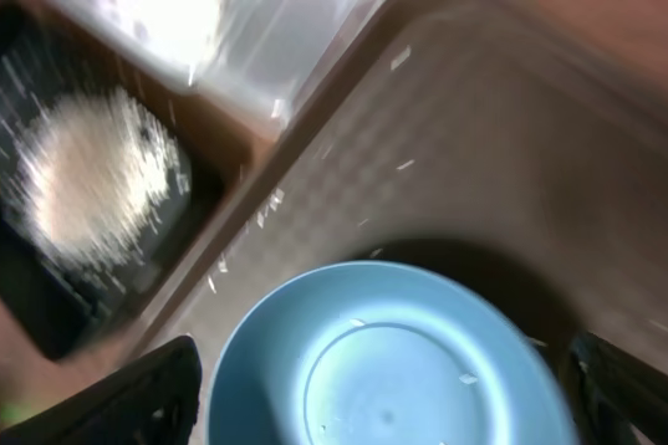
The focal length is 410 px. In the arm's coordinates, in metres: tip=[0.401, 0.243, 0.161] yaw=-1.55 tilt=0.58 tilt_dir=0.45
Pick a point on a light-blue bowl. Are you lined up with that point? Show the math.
Light-blue bowl: at (372, 361)
Where the gripper would land: (441, 304)
Offset right in the image ~ -0.046 m
Offset up in the image ~ -0.040 m
Image right, in the arm's axes = (cos(yaw), sin(yaw)) = (cos(-1.55), sin(-1.55)) = (0.021, -1.000)
Image up, in the arm's axes = (-sin(yaw), cos(yaw)) = (1.000, 0.021)
Move = offset right * image right + offset up * image up = -0.046 * (0.021, -1.000) + (-0.040) * (1.000, 0.021) = (-0.041, 0.045) m
Goal = tip + move = (0.401, 0.243) + (-0.041, 0.045) = (0.360, 0.288) m
Length of the move = sqrt((-0.041)**2 + 0.045**2) = 0.061 m
Lined up (within 0.02 m)? 0.061 >= 0.02, so no
